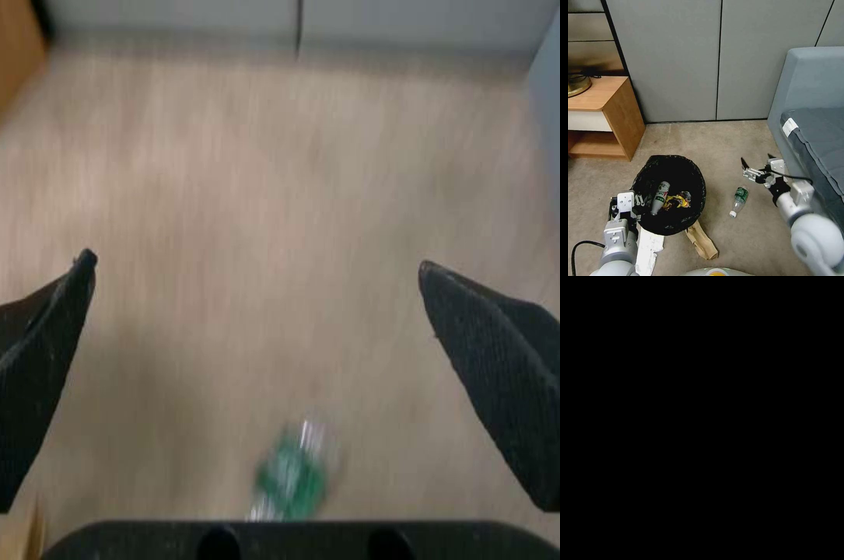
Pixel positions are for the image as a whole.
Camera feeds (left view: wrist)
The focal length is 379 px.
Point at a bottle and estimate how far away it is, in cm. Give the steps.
Location: (290, 476)
Edges: (258, 466), (328, 477)
Span in pixels = √((328 − 258)² + (477 − 466)²) = 71 px
True span ≈ 7.2 cm
Depth = focal length × true span / span in pixels = 379 × 7.2 / 71 = 38.4 cm
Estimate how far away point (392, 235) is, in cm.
51.7
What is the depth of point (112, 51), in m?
0.774
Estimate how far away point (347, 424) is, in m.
0.406
